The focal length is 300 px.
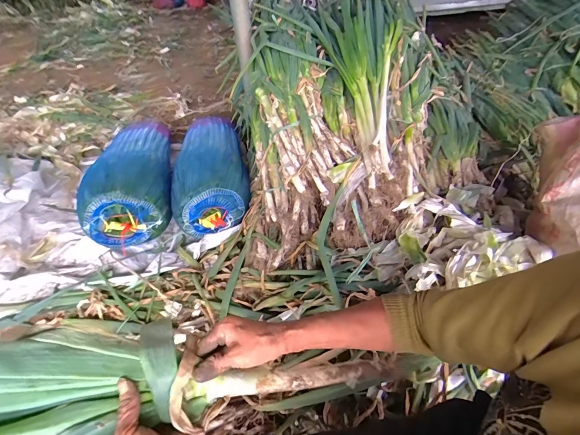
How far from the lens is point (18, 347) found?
1.050ft

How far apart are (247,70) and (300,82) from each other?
0.215 m

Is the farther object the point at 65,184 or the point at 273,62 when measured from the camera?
the point at 65,184

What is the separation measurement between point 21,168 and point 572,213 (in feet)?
6.027

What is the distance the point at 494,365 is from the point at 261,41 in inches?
40.97

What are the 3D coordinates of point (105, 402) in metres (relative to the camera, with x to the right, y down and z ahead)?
(-0.201, 0.202, 0.328)

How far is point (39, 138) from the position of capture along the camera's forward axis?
1489 mm

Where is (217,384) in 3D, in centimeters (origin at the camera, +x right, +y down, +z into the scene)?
(-9.1, 20.9, 37.6)

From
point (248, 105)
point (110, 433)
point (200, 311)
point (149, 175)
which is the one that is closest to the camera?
point (110, 433)

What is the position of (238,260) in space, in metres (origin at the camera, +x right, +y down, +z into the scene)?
(-0.168, 0.143, 0.992)

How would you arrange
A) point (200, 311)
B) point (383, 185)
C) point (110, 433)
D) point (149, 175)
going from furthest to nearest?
point (149, 175), point (200, 311), point (383, 185), point (110, 433)

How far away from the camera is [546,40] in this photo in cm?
125.7

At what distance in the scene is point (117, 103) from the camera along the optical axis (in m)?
1.780

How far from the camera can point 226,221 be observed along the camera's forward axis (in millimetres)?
1038

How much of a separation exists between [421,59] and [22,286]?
150.2 cm

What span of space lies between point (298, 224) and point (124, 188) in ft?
1.823

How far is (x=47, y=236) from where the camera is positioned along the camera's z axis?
1103mm

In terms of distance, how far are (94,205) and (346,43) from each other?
996mm

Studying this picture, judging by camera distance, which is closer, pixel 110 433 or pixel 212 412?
pixel 110 433

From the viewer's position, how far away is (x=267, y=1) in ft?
3.737

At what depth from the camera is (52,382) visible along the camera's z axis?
313mm

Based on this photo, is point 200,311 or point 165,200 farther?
point 165,200

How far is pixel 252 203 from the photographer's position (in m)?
1.126
